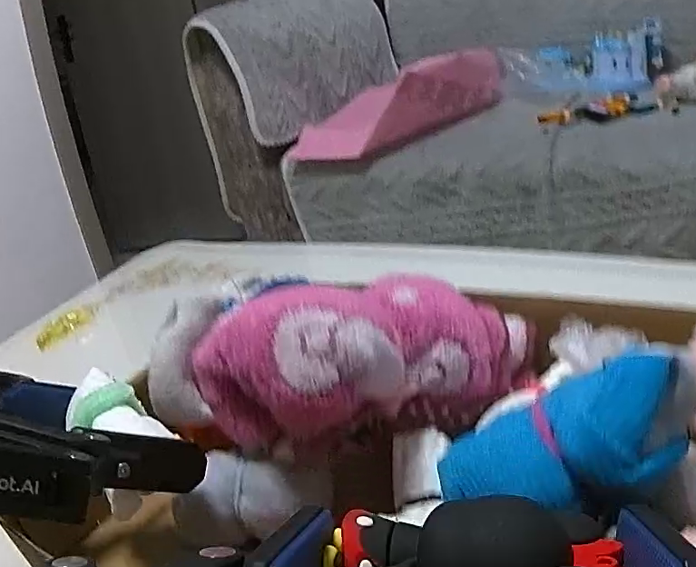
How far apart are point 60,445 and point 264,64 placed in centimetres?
130.5

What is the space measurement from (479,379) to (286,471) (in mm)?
87

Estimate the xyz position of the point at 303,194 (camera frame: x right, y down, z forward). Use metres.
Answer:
(-0.093, -0.181, 1.381)

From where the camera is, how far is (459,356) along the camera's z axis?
27.0 centimetres

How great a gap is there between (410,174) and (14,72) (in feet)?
3.29

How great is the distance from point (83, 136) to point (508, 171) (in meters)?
1.99

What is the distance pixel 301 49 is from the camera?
145.5 cm

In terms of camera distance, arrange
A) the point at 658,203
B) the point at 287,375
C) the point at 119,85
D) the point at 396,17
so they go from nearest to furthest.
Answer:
the point at 287,375 < the point at 658,203 < the point at 396,17 < the point at 119,85

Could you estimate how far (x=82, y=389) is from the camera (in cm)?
25.3

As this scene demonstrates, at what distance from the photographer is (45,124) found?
152.6cm

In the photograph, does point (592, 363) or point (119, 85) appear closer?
point (592, 363)

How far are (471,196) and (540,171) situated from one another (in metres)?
0.14

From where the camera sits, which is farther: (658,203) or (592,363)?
(658,203)

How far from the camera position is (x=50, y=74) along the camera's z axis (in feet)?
4.99

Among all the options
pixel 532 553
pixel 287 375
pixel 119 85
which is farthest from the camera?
pixel 119 85

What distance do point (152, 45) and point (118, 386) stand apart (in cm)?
218.2

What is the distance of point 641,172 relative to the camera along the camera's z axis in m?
0.97

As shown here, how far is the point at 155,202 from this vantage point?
2.48 meters

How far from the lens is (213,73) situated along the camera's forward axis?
1416 mm

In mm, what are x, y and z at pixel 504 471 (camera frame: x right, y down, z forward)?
(49, 59, 205)

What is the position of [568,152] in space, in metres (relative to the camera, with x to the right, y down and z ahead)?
(0.356, -0.223, 1.067)

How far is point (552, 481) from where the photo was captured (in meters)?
0.19

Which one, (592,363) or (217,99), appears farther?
(217,99)
